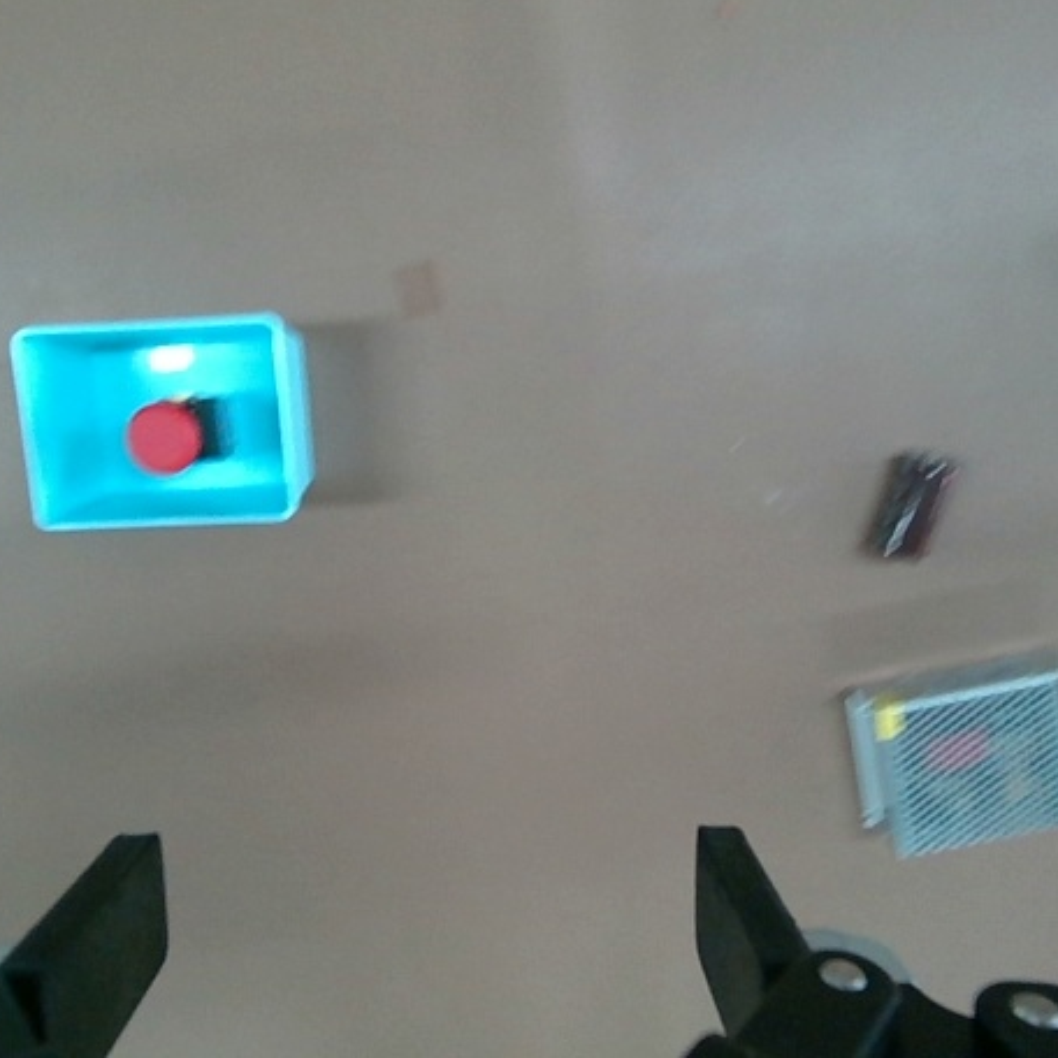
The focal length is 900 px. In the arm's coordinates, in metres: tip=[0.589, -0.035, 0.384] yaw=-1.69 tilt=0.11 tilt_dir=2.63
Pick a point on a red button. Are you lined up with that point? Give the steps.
Red button: at (163, 432)
Spot straight below the gripper: (502, 492)
Error right in the picture ~ -0.176 m
Error up in the picture ~ 0.047 m
Picture right, in the arm's axes = (cos(yaw), sin(yaw)) = (cos(-1.69), sin(-1.69)) = (-0.119, -0.993)
Picture up, in the arm's axes = (-sin(yaw), cos(yaw)) = (0.993, -0.119)
Move = error right * picture right + error up * picture up = -0.176 * (-0.119, -0.993) + 0.047 * (0.993, -0.119) = (0.068, 0.169) m
New position = tip + move = (0.589, -0.035) + (0.068, 0.169) = (0.657, 0.134) m
Distance to move = sqrt(0.068**2 + 0.169**2) = 0.182 m
Lined up (within 0.02 m)? 0.182 >= 0.02, so no
